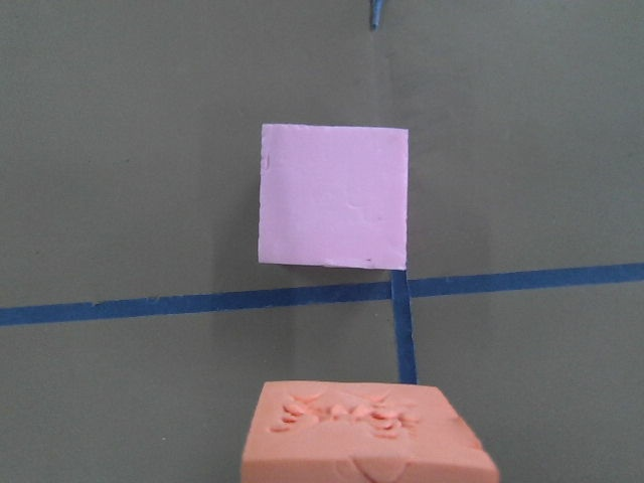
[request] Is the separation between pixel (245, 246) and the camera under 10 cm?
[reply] No.
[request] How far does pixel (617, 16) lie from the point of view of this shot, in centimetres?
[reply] Roughly 25.7 cm.
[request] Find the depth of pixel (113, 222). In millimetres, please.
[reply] Pixel (113, 222) sits about 253 mm away.
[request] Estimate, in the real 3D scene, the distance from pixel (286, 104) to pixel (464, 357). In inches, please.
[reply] The distance is about 6.6 in.
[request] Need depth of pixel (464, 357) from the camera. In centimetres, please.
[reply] Estimated at 25.1 cm.
